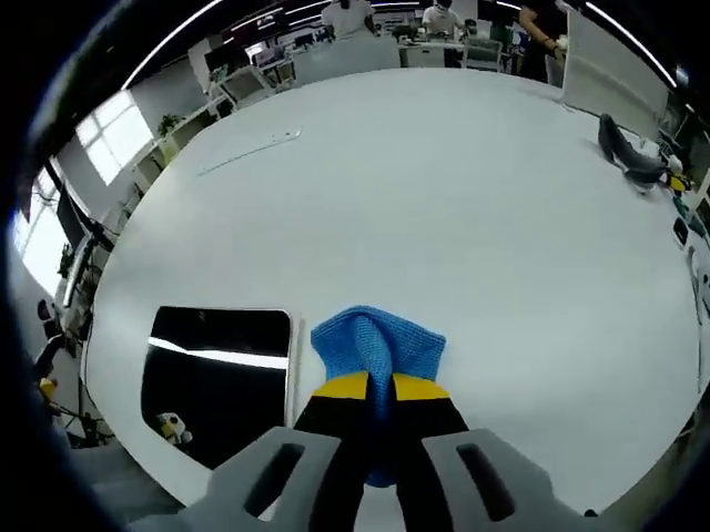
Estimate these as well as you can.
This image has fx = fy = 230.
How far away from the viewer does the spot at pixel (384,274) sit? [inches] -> In this image, the depth of the spot at pixel (384,274) is roughly 7.3 inches.
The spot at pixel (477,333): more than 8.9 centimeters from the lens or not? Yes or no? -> yes
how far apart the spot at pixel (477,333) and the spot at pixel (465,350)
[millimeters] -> A string stretched from the spot at pixel (477,333) to the spot at pixel (465,350) would measure 16 millimeters.
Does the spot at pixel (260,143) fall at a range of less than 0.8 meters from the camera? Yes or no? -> yes
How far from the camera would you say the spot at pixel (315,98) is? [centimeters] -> From where the picture was taken, the spot at pixel (315,98) is about 52.6 centimeters away.
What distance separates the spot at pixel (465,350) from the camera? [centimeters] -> The spot at pixel (465,350) lies at roughly 14.3 centimeters from the camera.
